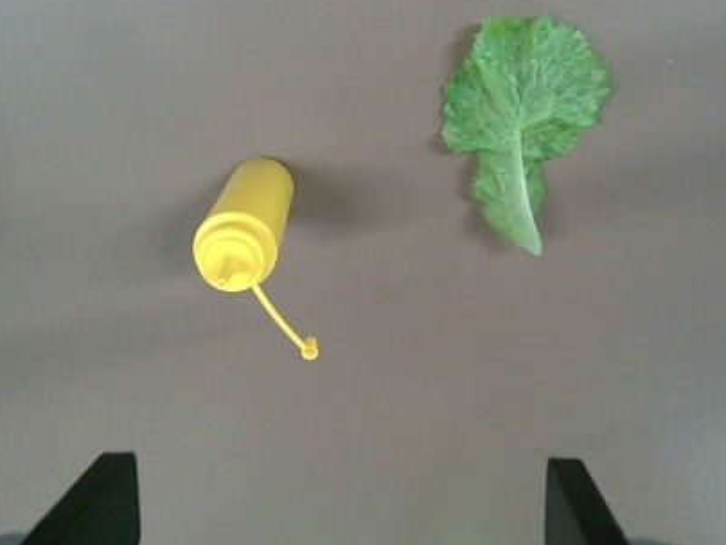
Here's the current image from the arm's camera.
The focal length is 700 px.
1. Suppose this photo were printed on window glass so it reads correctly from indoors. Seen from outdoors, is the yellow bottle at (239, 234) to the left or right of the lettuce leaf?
right
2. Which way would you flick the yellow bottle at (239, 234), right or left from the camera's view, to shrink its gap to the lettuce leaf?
right
